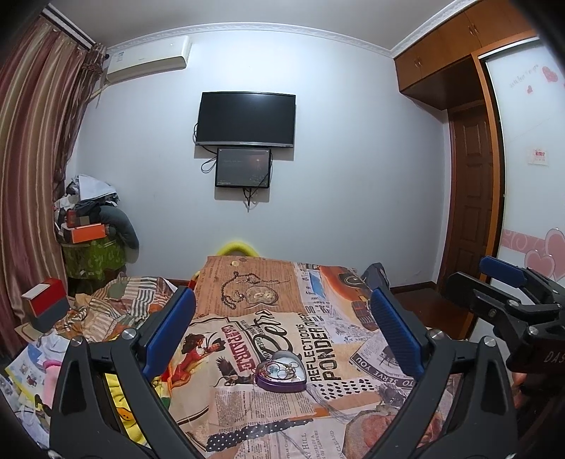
Does the spot at column 280, row 400 lie farther from the camera than the spot at column 131, row 135?
A. No B. Yes
A.
Give an estimate of the distance between the spot at column 331, row 118 and the spot at column 332, row 69.
A. 0.35 m B. 0.51 m
B.
Determine whether the spot at column 293, row 89 is located at a distance greater than 0.65 m from the camera.
A. Yes B. No
A.
So how far away from us is the spot at column 331, row 118 in this picture?
A. 1.59 m B. 0.74 m
A.
